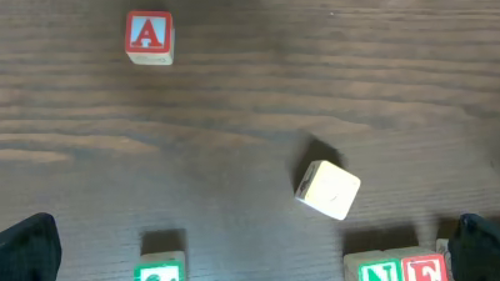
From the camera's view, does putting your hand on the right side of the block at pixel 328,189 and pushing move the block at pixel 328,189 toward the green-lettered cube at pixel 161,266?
yes
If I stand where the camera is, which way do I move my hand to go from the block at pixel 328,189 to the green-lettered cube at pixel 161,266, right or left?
left
